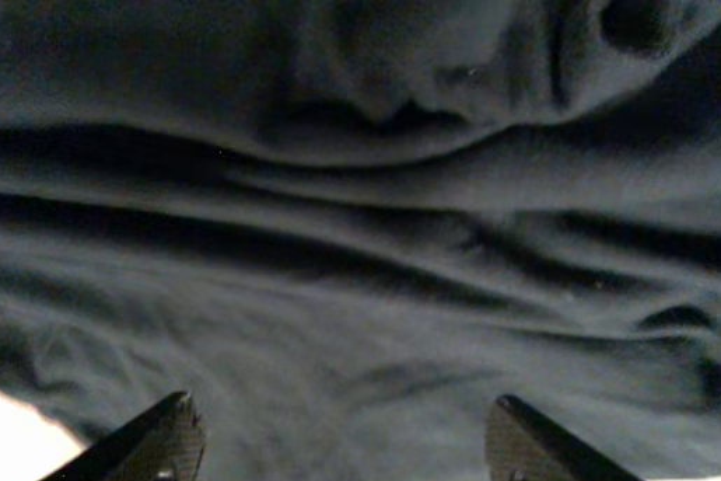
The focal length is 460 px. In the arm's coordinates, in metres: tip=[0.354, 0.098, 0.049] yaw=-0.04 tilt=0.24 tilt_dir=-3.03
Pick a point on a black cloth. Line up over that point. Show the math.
Black cloth: pixel (354, 215)
Where the gripper would land: (386, 282)
Offset right in the picture ≈ -0.011 m
Offset up in the picture ≈ 0.023 m
Picture right, in the arm's axes = (cos(yaw), sin(yaw)) = (cos(-0.04), sin(-0.04)) = (0.999, -0.040)
Picture up, in the arm's axes = (-sin(yaw), cos(yaw)) = (0.040, 0.999)
Move = offset right × picture right + offset up × picture up = -0.011 × (0.999, -0.040) + 0.023 × (0.040, 0.999) = (-0.010, 0.023) m
Goal = tip + move = (0.354, 0.098) + (-0.010, 0.023) = (0.344, 0.121) m
Length of the move = √((-0.010)² + 0.023²) = 0.025 m
Lined up before moving (within 0.02 m)? 0.025 ≥ 0.02, so no
